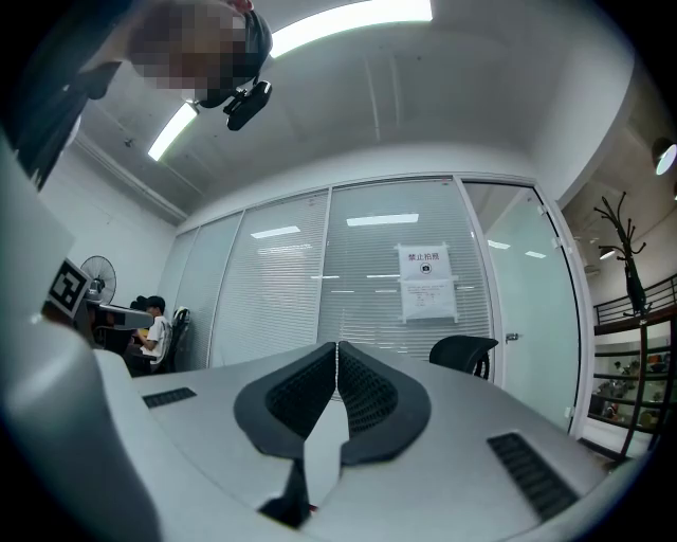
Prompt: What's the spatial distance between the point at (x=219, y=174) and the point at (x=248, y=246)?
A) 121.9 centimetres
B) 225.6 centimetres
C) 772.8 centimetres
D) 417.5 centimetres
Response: B

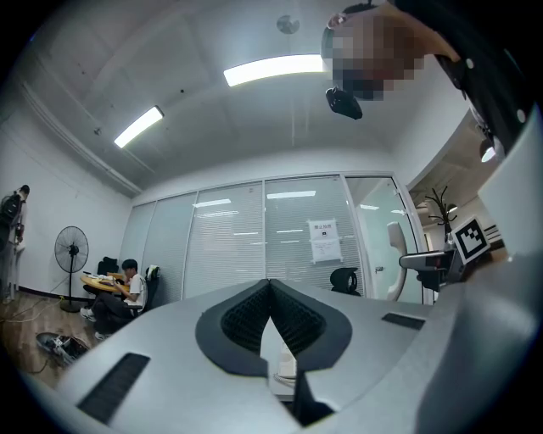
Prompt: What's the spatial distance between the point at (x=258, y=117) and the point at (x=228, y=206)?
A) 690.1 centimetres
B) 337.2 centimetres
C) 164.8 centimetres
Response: C

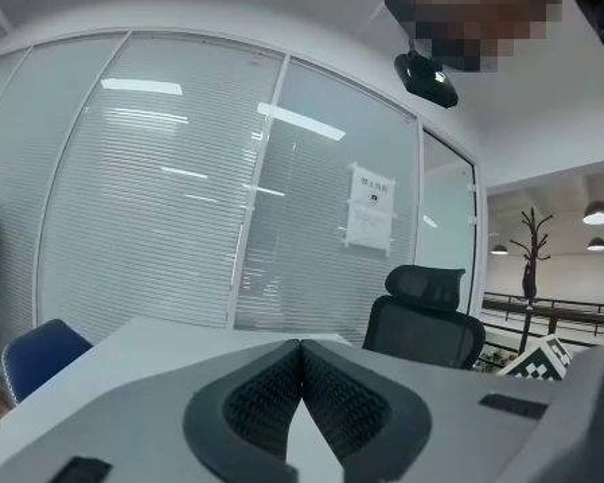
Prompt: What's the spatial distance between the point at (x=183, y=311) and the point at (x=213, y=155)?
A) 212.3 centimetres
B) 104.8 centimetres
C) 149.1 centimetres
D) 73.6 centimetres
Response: D

